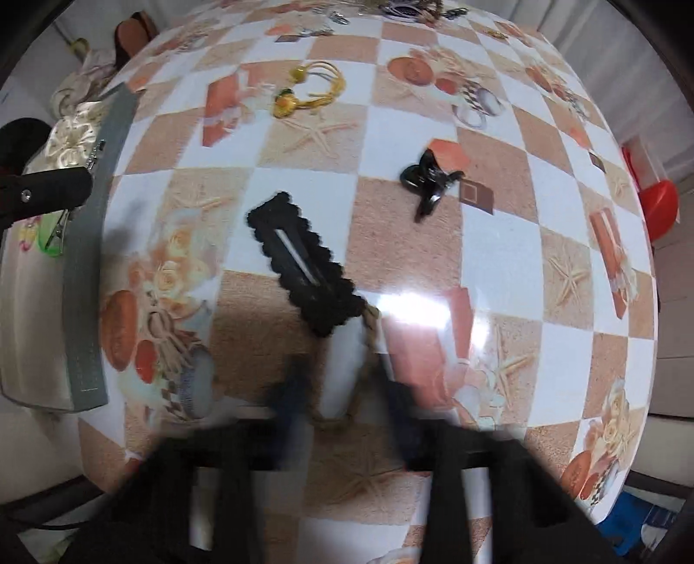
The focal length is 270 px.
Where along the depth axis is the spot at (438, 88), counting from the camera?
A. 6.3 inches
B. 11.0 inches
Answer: A.
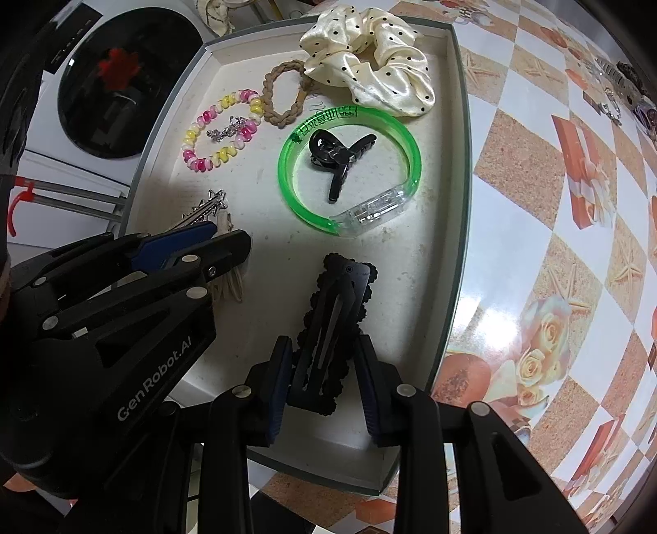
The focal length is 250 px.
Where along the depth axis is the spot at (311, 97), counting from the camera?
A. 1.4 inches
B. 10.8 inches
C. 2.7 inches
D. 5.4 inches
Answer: D.
